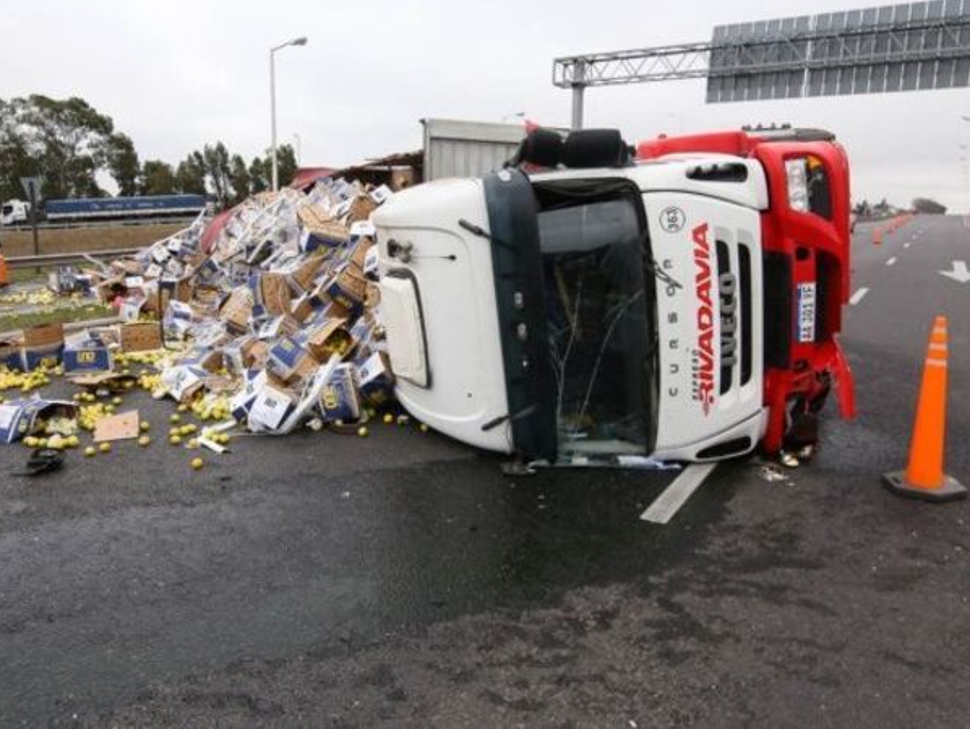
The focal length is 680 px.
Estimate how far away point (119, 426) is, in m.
5.283
